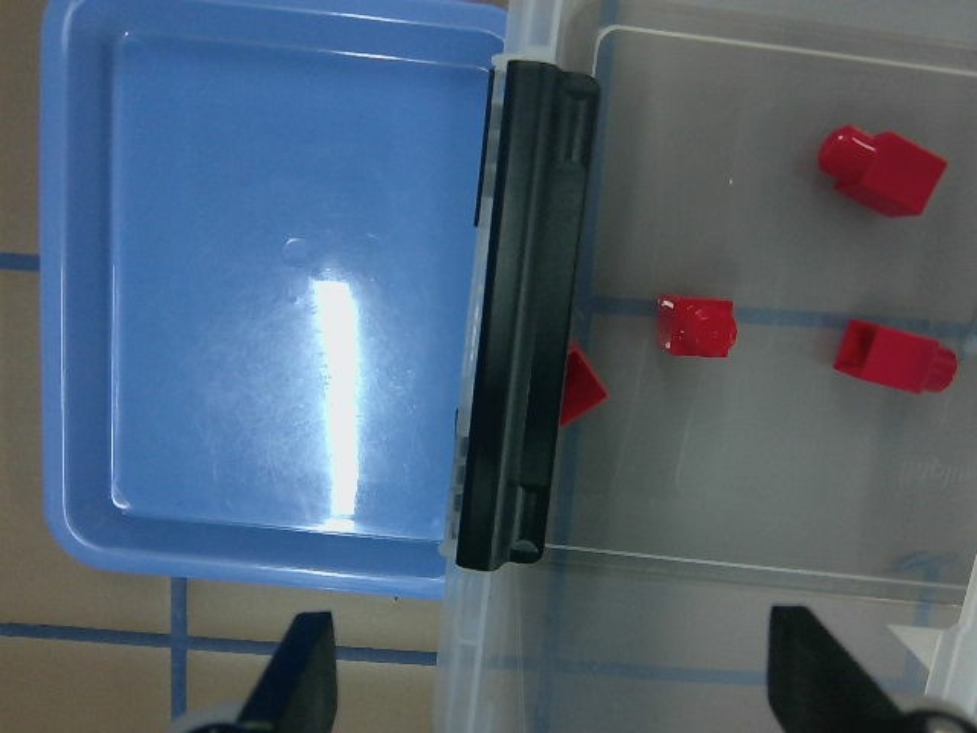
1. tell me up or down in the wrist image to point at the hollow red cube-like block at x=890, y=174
I'd say up.
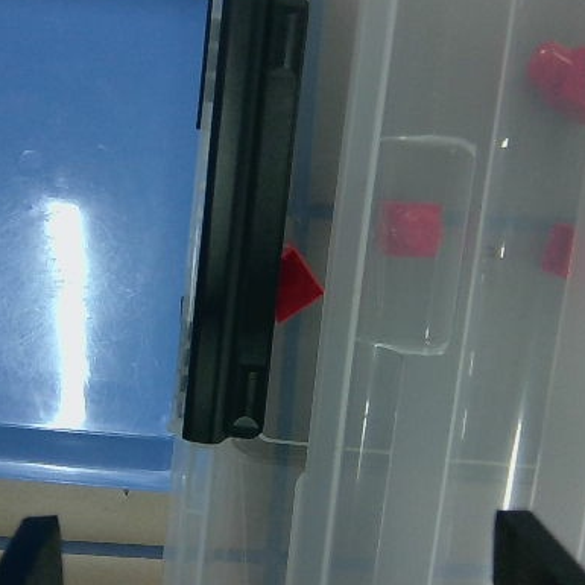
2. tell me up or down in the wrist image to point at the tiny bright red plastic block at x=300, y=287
I'd say up.
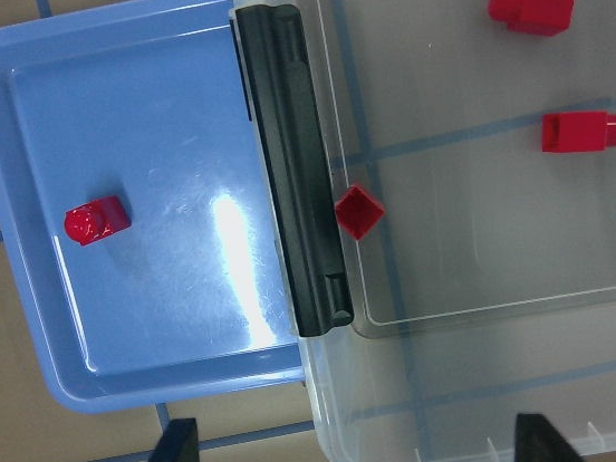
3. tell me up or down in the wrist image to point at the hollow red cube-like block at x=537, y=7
I'd say up.
